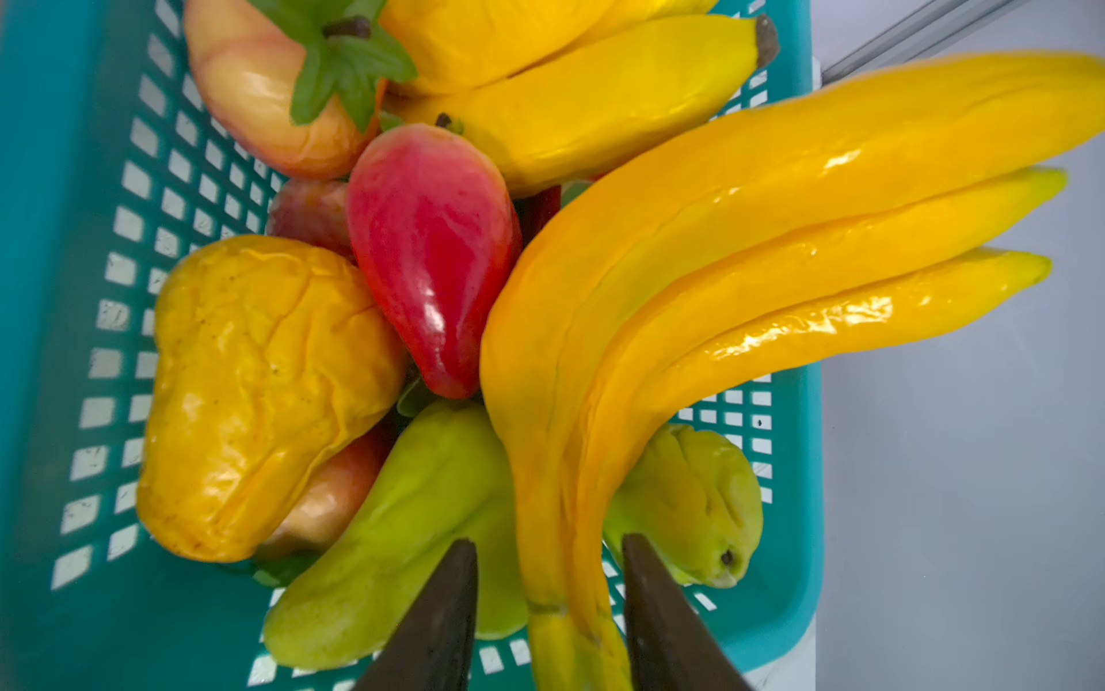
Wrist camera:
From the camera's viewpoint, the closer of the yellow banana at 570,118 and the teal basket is the teal basket.
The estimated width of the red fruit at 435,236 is 0.045 m.
